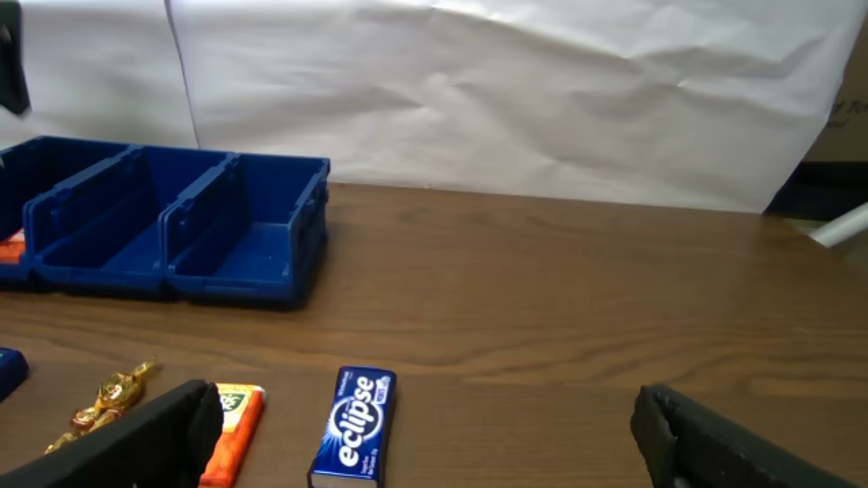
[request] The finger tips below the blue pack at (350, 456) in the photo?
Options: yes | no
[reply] no
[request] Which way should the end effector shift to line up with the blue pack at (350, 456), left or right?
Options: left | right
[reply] left
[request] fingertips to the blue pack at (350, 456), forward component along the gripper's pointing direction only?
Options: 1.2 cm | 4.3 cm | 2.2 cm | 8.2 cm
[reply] 8.2 cm
